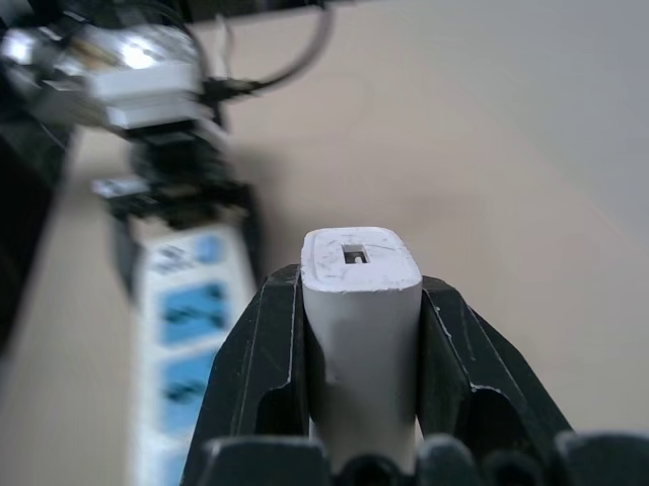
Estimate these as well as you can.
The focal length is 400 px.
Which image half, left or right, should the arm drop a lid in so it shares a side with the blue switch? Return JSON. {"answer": "left"}
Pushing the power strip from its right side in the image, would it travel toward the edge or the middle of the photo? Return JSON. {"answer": "the edge"}
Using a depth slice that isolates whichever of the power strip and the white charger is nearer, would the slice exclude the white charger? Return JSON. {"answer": "no"}
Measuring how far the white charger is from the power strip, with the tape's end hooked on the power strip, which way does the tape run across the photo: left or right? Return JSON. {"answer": "right"}
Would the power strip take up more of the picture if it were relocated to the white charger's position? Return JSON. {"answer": "yes"}
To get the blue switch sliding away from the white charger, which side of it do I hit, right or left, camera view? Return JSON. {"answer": "right"}
